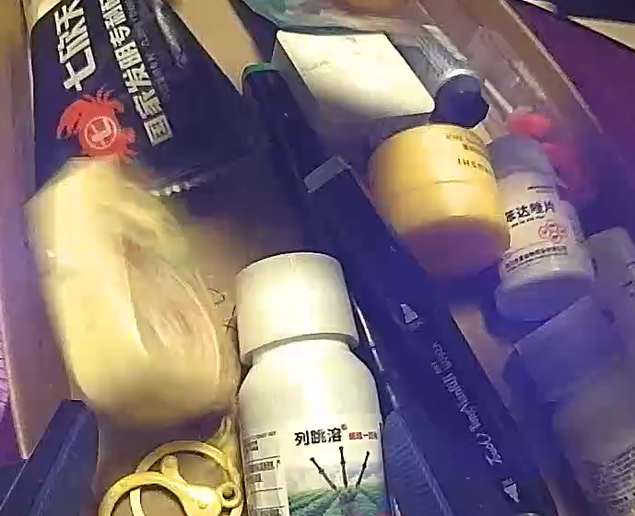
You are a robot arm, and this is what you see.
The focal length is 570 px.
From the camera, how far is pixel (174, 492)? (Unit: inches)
5.1 inches

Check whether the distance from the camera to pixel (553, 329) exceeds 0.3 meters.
no

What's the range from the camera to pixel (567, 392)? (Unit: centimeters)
14.8 centimeters

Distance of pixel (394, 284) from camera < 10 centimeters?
no

